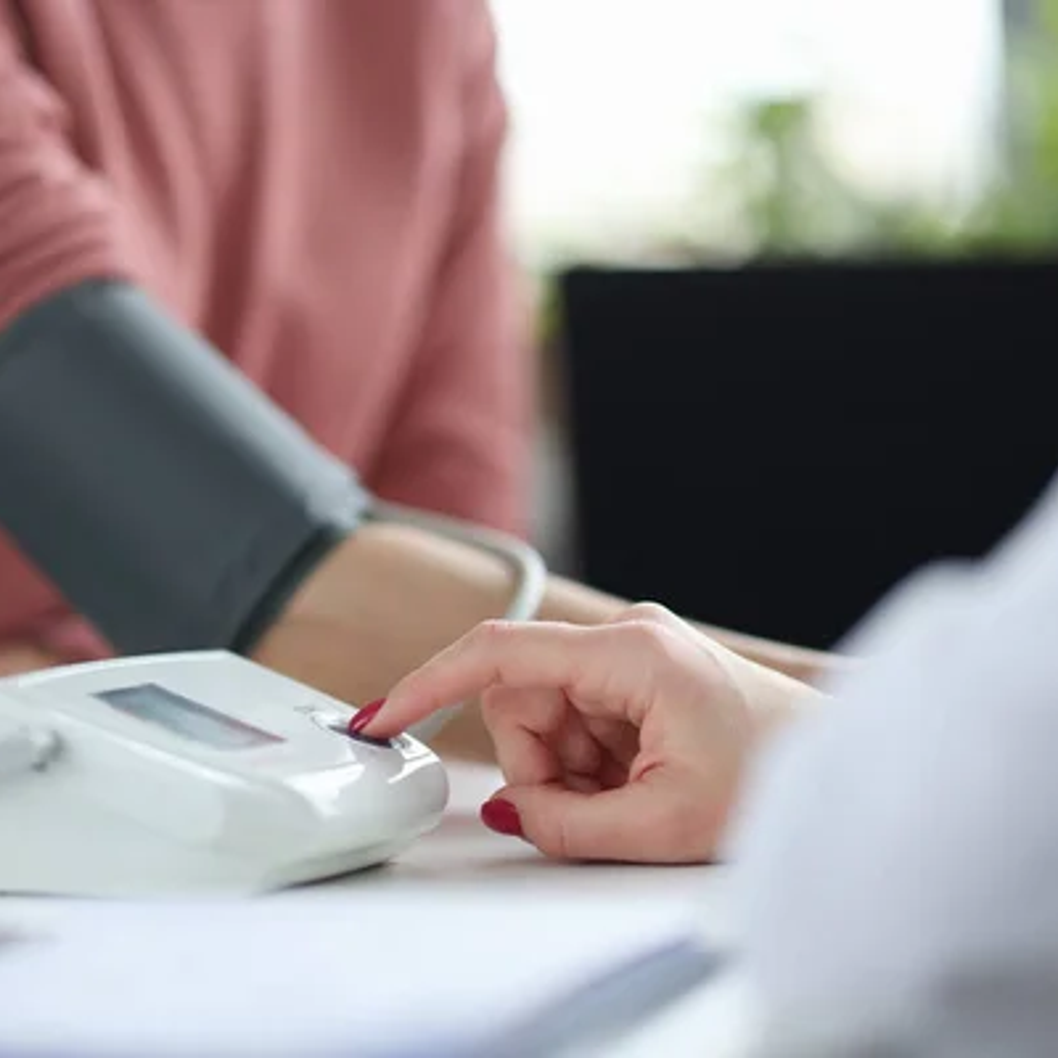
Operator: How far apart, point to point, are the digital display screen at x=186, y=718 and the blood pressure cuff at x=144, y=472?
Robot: 18.0cm
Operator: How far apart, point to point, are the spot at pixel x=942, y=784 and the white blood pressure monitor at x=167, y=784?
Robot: 26.1cm
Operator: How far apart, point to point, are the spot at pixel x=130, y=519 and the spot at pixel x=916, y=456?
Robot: 60.6cm
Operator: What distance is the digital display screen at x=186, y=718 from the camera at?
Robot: 91.5cm
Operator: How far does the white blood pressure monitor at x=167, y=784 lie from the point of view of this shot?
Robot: 88.3cm
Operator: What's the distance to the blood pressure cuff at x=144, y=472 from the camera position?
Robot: 107.8cm
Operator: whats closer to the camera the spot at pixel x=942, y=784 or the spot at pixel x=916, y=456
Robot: The spot at pixel x=942, y=784
